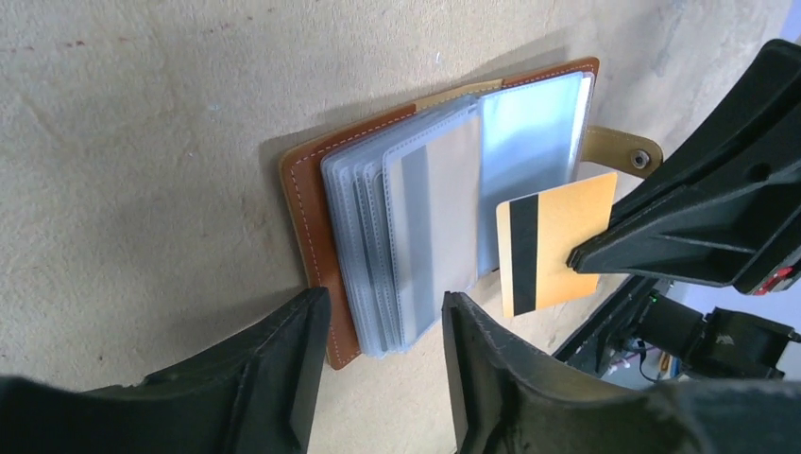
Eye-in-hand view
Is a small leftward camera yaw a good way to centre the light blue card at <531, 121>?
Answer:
No
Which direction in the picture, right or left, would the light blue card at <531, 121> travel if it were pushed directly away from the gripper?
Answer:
Right
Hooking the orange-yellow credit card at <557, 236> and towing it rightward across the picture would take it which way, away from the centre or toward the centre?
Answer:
Away from the centre
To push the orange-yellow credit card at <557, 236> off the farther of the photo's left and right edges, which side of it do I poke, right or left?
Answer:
Right
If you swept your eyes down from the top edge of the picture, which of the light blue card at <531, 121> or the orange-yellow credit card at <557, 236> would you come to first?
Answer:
The light blue card
